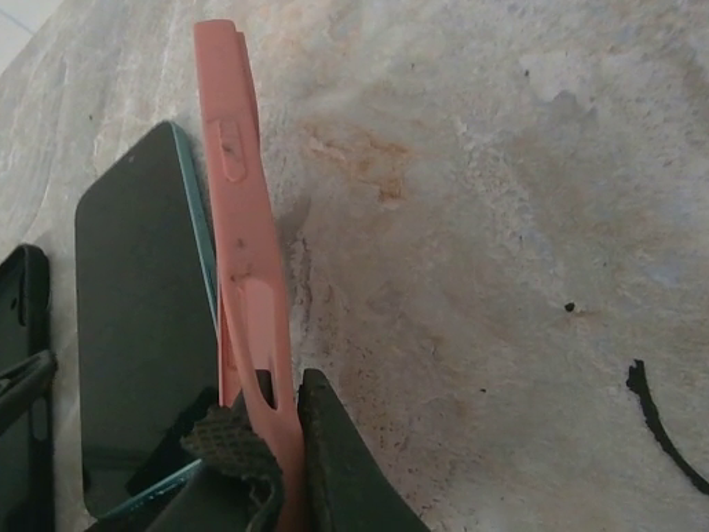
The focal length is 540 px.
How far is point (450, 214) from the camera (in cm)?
14.9
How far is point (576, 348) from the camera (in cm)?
11.9
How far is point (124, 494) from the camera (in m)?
0.179
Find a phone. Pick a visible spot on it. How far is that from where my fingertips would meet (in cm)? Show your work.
Where the fingertips would meet: pixel (288, 399), depth: about 9.5 cm
Phone: pixel (143, 248), depth: about 21.6 cm
Ahead = object depth - fingertip depth = 21.6 - 9.5 = 12.1 cm
Right of the fingertips: about -5.5 cm
Down from the fingertips: about -1.6 cm
Straight-line distance = sqrt(ahead^2 + right^2 + down^2) = sqrt(12.1^2 + (-5.5)^2 + (-1.6)^2) = 13.4 cm
